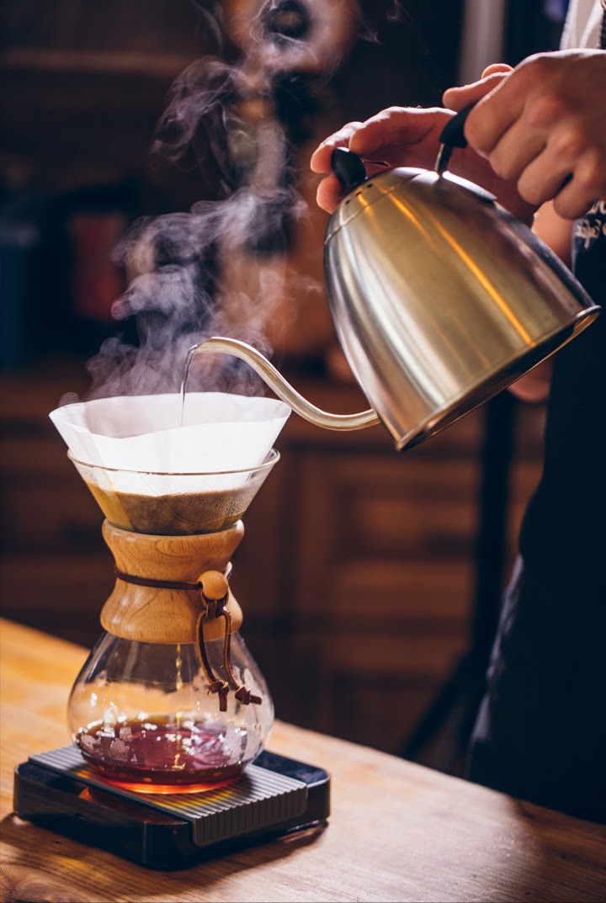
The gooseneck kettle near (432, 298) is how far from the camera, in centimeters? Somewhere near 102.8 centimeters.
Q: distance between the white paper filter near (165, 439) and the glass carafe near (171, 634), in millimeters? They're about 125 millimeters apart.
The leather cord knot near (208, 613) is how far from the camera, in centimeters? The camera is 113.4 centimeters from the leather cord knot near (208, 613).
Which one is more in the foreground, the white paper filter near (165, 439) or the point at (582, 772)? The white paper filter near (165, 439) is nearer the lens.
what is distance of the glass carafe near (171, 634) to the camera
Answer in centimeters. Maybe 113.4 centimeters.
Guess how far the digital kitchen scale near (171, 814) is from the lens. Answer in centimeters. It's 111.4 centimeters away.
